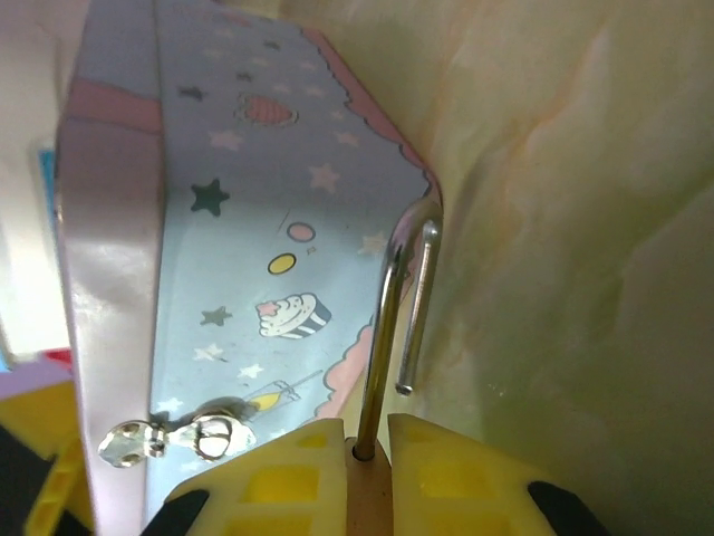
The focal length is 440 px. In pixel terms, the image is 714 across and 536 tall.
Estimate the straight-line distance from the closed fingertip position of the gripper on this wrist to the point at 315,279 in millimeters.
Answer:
36

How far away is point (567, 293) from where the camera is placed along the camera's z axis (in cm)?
7.0

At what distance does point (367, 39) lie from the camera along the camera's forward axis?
13.2 cm

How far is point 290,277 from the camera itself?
3.74 inches

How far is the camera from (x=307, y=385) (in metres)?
0.123

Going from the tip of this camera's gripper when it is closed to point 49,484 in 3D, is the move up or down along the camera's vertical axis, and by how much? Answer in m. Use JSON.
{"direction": "down", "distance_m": 0.046}

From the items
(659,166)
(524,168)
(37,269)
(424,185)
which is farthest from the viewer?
(37,269)

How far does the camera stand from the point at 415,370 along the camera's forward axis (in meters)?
0.106

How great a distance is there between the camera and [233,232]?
84 millimetres

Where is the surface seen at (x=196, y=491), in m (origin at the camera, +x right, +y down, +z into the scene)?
(-0.024, 0.033, 0.064)

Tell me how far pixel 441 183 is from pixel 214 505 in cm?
7.6

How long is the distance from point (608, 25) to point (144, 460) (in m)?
0.145

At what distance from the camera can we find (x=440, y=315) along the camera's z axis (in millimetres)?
100

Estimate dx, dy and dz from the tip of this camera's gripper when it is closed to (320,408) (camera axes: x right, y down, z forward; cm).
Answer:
(-1.4, 0.6, 4.0)

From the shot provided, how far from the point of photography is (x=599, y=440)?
0.065 meters

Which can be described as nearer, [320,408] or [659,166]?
[659,166]

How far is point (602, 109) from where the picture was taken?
0.213 feet

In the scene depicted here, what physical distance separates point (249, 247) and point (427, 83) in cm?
5.8

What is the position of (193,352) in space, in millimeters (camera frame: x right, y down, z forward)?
(-38, 19, 98)

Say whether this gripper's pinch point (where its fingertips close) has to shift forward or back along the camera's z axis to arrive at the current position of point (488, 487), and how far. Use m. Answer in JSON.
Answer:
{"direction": "back", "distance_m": 0.026}

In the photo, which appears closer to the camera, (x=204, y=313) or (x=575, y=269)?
(x=575, y=269)

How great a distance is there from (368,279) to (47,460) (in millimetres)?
151

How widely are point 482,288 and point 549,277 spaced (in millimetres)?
16

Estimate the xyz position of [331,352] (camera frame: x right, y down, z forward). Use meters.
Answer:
(-0.008, 0.022, 0.116)

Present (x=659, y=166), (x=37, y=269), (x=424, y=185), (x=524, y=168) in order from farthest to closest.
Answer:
(x=37, y=269) > (x=424, y=185) > (x=524, y=168) > (x=659, y=166)

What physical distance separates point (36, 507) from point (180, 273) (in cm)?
14.3
